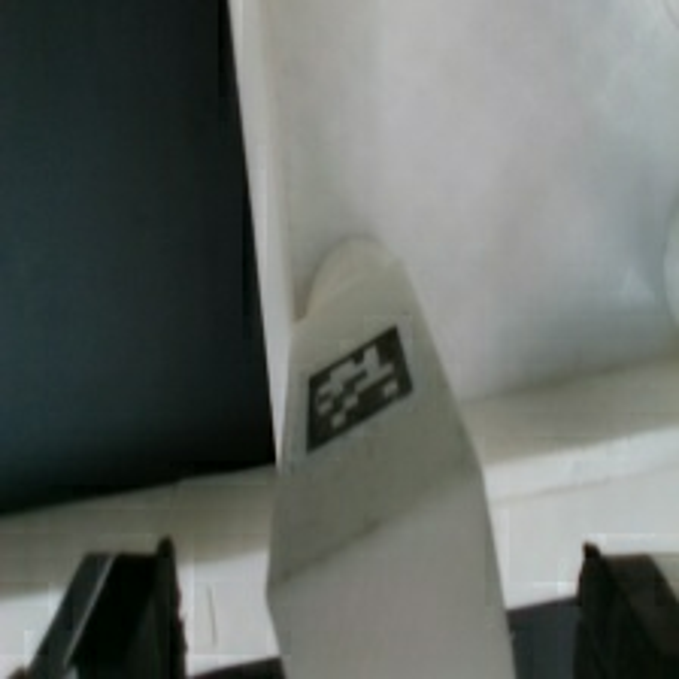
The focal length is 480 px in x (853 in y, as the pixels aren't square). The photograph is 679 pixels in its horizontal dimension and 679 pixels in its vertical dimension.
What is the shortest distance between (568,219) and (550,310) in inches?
0.68

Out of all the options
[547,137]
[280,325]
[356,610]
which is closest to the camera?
[356,610]

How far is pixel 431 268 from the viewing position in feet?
0.504

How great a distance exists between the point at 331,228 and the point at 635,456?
0.096 m

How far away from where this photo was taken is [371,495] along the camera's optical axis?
0.229ft

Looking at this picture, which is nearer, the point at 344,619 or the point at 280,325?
the point at 344,619

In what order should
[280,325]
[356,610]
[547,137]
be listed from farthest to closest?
[547,137] > [280,325] > [356,610]

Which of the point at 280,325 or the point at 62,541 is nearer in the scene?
the point at 280,325

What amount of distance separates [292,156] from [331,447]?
7.6 cm

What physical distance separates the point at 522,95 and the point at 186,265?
108 millimetres

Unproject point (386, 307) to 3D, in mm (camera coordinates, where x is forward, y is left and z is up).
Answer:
(113, -10, 4)

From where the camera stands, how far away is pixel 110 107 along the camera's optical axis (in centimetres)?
14.2

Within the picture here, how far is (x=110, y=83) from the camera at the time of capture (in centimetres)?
14.1

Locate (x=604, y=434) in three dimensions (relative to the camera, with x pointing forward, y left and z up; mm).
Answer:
(140, -76, -17)

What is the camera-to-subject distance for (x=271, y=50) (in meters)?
0.138

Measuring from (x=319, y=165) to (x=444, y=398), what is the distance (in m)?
0.079

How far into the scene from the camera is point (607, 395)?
0.154 m

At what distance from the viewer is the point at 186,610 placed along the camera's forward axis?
140 millimetres

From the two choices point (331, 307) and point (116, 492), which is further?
point (116, 492)

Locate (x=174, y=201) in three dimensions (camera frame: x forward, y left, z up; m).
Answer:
(0.148, 0.052, 0.023)

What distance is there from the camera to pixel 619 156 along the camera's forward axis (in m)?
0.149

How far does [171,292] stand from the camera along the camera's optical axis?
0.153 metres
